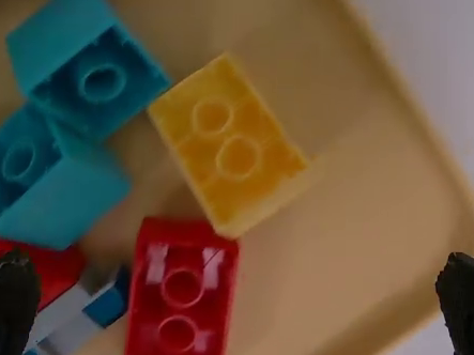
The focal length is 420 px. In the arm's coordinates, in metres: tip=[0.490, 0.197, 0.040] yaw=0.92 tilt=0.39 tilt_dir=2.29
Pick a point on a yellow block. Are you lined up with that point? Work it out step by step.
Yellow block: at (241, 165)
Going straight down, the gripper lands at: (230, 241)
Offset right in the image ≈ 0.004 m
Offset up in the image ≈ 0.019 m
Image right, in the arm's axes = (cos(yaw), sin(yaw)) = (cos(0.92), sin(0.92)) = (0.606, 0.796)
Image up, in the arm's axes = (-sin(yaw), cos(yaw)) = (-0.796, 0.606)
Move = offset right × image right + offset up × image up = 0.004 × (0.606, 0.796) + 0.019 × (-0.796, 0.606) = (-0.013, 0.015) m
Target = tip + move = (0.490, 0.197) + (-0.013, 0.015) = (0.477, 0.212) m
Distance to move = √((-0.013)² + 0.015²) = 0.01985 m
Lined up (within 0.02 m)? 0.01985 < 0.02, so yes
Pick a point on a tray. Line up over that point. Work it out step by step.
Tray: at (338, 272)
Going straight down, the gripper lands at: (230, 241)
Offset right in the image ≈ 0.043 m
Offset up in the image ≈ -0.027 m
Image right, in the arm's axes = (cos(yaw), sin(yaw)) = (cos(0.92), sin(0.92)) = (0.606, 0.796)
Image up, in the arm's axes = (-sin(yaw), cos(yaw)) = (-0.796, 0.606)
Move = offset right × image right + offset up × image up = 0.043 × (0.606, 0.796) + (-0.027) × (-0.796, 0.606) = (0.048, 0.018) m
Target = tip + move = (0.490, 0.197) + (0.048, 0.018) = (0.538, 0.215) m
Distance to move = √(0.048² + 0.018²) = 0.051 m
Lined up to begin with (within 0.02 m)? 0.051 ≥ 0.02, so no
